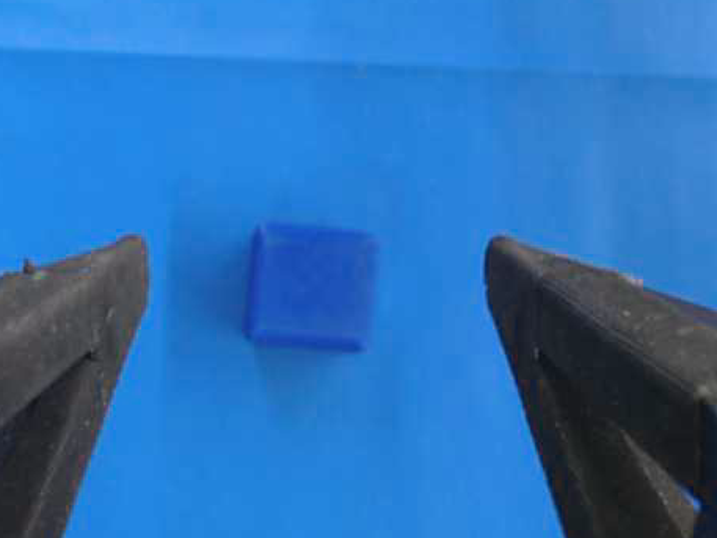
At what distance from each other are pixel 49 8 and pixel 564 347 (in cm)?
26.8

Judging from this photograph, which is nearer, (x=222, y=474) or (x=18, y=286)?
(x=18, y=286)

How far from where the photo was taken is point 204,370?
339 millimetres

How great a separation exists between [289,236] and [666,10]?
0.165 meters

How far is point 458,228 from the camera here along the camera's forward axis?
13.79 inches

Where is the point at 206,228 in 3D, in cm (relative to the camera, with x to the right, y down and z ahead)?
(-5.2, -1.4, 34.1)

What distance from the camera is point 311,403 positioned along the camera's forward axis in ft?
1.122

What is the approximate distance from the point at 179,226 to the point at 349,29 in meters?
0.092

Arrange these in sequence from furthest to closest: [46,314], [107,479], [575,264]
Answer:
1. [107,479]
2. [575,264]
3. [46,314]

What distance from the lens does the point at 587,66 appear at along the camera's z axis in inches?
14.06

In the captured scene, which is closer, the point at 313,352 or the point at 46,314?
the point at 46,314

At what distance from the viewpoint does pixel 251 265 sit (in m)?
0.322

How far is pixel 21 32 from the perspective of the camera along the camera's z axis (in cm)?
33.7

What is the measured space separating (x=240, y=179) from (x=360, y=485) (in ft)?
0.367

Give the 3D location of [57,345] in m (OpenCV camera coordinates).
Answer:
(-0.038, 0.010, 0.124)

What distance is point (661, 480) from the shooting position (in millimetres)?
131

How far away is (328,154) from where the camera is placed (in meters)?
0.347

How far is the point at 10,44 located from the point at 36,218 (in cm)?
6.2

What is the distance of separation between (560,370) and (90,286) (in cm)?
6.5

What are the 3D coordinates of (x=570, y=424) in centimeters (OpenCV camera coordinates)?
(2.8, 2.1, 13.7)

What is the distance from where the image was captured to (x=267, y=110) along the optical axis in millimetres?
345

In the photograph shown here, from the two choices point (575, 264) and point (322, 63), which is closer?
point (575, 264)

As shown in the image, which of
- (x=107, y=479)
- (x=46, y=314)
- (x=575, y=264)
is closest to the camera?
(x=46, y=314)
